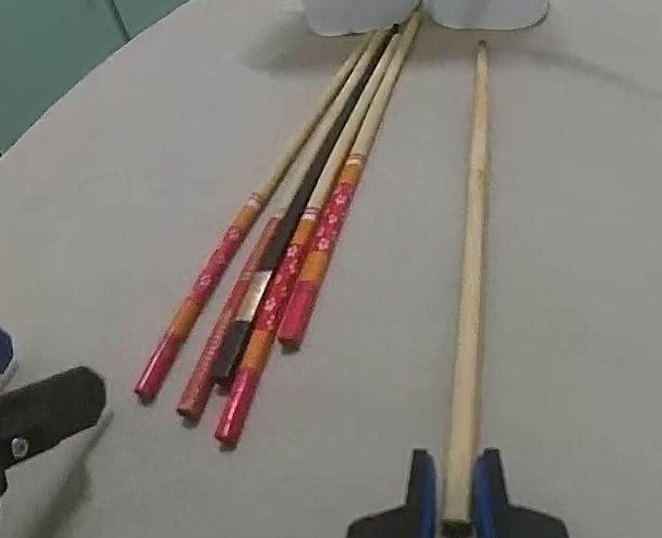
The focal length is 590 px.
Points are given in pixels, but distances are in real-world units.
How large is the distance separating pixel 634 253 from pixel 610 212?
0.02 meters

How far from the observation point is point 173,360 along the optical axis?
0.594ft

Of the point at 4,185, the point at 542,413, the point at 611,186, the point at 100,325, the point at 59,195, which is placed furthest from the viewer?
the point at 4,185

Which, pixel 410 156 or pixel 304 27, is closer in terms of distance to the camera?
pixel 410 156

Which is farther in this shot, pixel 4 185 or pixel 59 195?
pixel 4 185

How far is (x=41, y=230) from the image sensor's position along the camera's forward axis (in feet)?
0.90

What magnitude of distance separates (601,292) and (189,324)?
12.9 centimetres

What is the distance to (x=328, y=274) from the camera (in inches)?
7.35

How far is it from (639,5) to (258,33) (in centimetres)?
24.5

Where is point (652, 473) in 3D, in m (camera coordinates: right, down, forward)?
(0.071, 0.046, 0.110)

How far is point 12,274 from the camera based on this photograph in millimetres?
255

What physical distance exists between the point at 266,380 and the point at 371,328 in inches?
1.33

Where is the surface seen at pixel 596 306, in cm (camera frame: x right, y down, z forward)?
(7.2, 0.9, 14.8)

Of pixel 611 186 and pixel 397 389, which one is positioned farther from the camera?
pixel 611 186

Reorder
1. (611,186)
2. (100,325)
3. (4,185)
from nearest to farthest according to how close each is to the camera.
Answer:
(611,186) < (100,325) < (4,185)

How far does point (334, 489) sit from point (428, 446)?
0.03 meters

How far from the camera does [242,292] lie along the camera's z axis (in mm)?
189

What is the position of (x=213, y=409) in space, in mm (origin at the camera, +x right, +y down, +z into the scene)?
(-35, 39, 162)

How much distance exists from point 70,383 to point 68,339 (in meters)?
0.06

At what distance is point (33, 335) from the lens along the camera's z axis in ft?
0.71

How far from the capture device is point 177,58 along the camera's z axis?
0.39m

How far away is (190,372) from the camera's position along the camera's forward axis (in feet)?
0.57

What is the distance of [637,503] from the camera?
107 millimetres
